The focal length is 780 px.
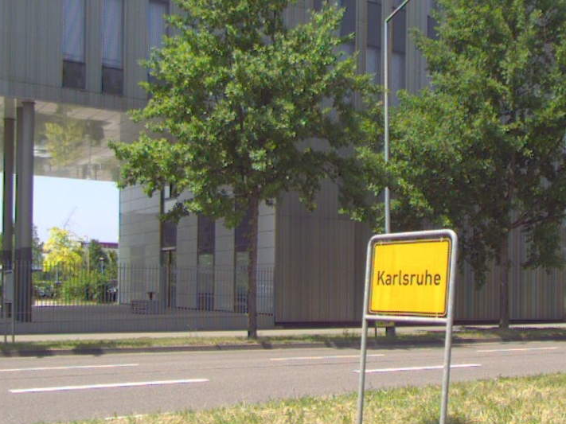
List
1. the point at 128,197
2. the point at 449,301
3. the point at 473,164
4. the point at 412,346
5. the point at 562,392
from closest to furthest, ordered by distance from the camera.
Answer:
the point at 449,301
the point at 562,392
the point at 412,346
the point at 473,164
the point at 128,197

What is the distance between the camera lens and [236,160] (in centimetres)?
2251

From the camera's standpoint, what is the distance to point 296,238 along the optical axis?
3035 centimetres

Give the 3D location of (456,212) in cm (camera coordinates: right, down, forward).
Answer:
(659, 2, 2976)

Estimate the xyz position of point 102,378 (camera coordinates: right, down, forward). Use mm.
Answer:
(-2783, 2467, 11969)

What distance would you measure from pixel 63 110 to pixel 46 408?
20.2 metres

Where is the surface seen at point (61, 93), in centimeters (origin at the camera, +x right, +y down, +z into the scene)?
(-721, -368, 2601)

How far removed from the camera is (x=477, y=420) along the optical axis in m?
6.97

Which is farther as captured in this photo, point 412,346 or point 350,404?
point 412,346

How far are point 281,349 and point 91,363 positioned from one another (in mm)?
5017

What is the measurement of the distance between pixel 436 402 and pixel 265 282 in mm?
22376

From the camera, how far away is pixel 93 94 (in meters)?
26.6

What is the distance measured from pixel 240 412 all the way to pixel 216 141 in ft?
56.5

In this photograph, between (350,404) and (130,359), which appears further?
(130,359)

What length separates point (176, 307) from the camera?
31.1 meters

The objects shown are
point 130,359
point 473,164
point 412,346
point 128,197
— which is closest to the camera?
point 130,359

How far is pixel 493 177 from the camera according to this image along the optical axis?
26.7 meters

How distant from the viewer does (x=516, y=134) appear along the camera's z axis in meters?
24.0

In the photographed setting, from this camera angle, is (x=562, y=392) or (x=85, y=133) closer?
(x=562, y=392)

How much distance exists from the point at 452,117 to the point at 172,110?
8.43m

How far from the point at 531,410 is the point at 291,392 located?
10.9 ft

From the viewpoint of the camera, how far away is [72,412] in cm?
851

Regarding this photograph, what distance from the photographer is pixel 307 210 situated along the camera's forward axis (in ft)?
101
